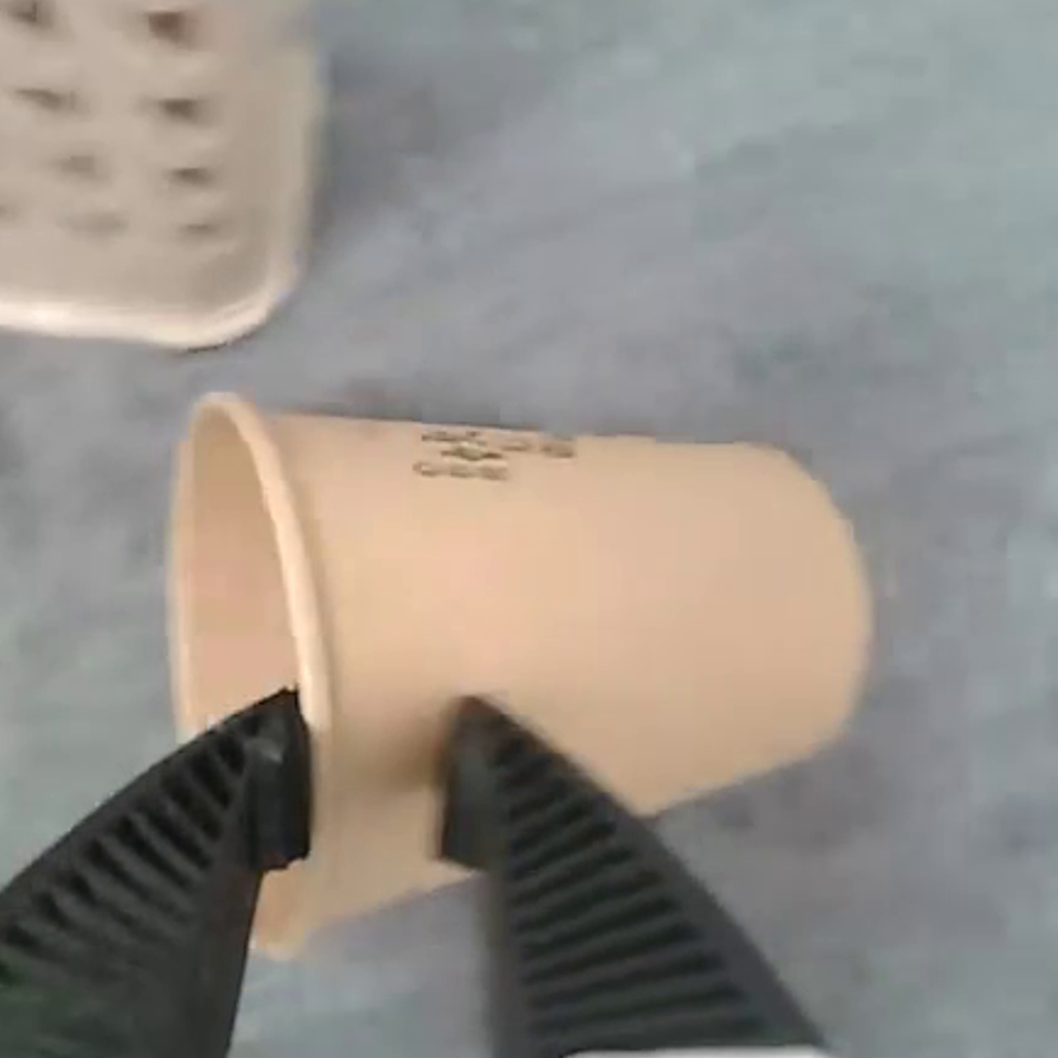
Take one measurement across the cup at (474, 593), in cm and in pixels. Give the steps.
Real size ~ 10.9 cm
Edges: (177, 701), (805, 473)
Apparent size = sqrt((805 - 177)**2 + (701 - 473)**2) = 668 px
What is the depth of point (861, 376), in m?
0.217
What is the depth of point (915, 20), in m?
0.240
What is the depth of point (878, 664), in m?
0.204
